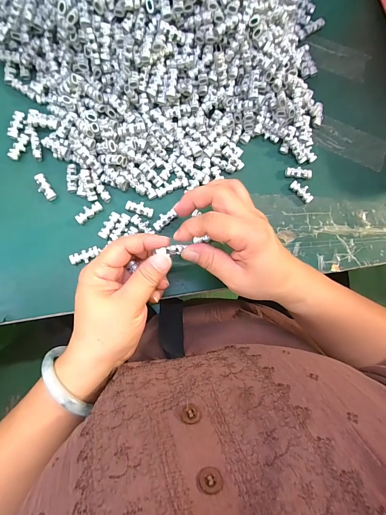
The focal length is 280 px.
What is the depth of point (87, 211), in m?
0.298
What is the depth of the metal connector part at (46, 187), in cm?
30.0
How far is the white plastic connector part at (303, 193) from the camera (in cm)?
32.7
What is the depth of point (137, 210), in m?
0.303
